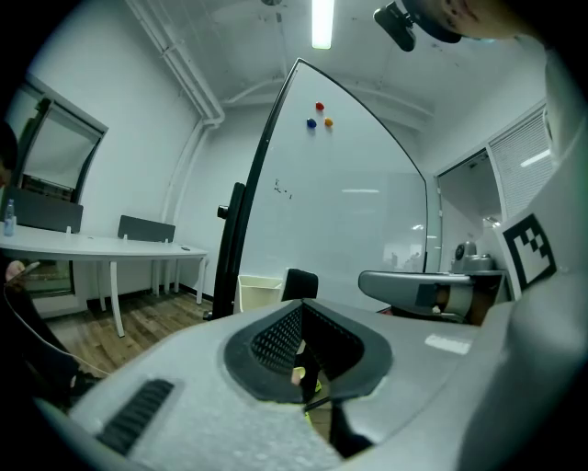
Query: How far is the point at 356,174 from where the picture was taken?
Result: Estimated at 394 mm.
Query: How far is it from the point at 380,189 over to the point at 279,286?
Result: Best guess: 485 mm.
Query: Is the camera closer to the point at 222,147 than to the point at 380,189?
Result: no
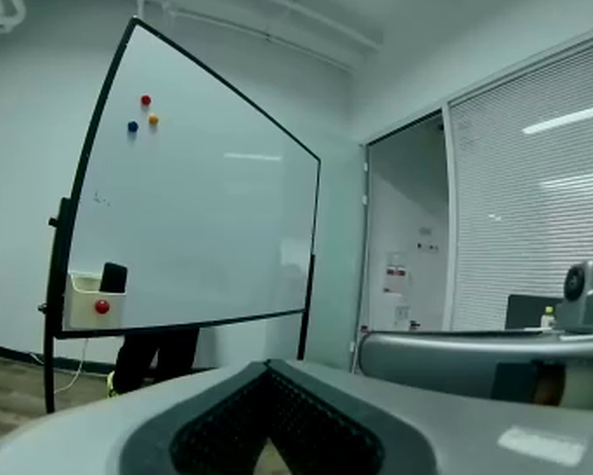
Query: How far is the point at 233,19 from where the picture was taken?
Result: Estimated at 1984 mm.
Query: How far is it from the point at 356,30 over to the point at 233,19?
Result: Best guess: 1238 mm.
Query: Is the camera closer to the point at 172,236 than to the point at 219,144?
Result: yes
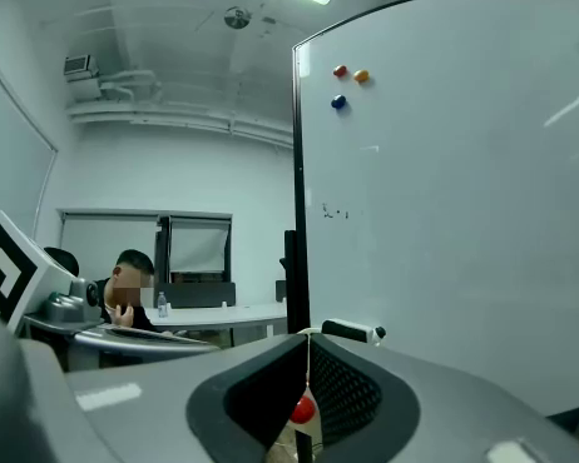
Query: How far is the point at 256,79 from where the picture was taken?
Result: Estimated at 2061 mm.
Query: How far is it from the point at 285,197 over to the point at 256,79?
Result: Best guess: 1571 mm.
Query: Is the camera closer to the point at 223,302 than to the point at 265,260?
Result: yes
